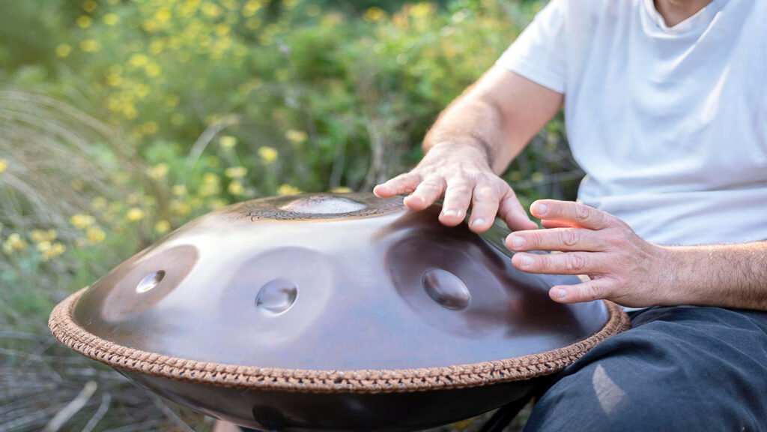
the handpan drum maximum length = 54.3 centimeters
the braided rope rim cover tip-to-tip length = 51.7 centimeters
